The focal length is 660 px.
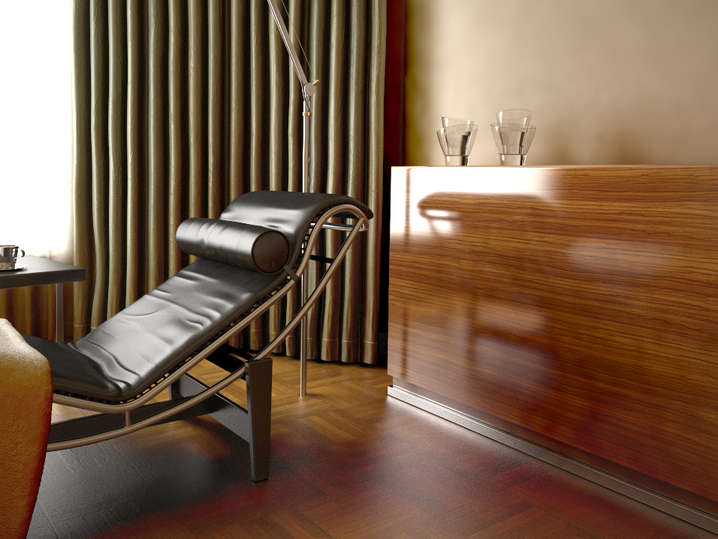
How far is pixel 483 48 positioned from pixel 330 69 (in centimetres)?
69

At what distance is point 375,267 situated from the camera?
9.74ft

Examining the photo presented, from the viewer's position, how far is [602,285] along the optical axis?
1835 millimetres

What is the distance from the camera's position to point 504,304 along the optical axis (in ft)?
6.98

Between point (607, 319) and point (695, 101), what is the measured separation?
769 millimetres

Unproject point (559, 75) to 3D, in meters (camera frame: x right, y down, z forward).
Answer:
(0.74, -0.72, 2.40)

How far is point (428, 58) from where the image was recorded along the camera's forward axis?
2943mm

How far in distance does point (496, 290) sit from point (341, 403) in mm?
785

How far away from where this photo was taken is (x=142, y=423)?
1714 millimetres

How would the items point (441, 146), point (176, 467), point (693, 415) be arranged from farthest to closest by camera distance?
point (441, 146) → point (176, 467) → point (693, 415)

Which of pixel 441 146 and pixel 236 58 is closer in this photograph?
pixel 441 146

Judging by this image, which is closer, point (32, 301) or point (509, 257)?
point (509, 257)

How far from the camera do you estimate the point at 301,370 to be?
2630 millimetres

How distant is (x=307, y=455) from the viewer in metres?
2.08

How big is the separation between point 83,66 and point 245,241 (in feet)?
5.88

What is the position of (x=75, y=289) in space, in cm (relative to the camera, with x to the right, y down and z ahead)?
(-137, 9, 325)

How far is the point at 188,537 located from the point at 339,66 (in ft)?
6.64

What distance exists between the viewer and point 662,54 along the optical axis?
2.08 metres

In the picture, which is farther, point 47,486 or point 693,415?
point 47,486

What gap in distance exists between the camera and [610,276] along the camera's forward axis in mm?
1811

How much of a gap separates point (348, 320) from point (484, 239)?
1.01m

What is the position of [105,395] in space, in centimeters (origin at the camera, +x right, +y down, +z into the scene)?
(-62, 31, 166)

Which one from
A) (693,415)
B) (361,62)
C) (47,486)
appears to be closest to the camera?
(693,415)
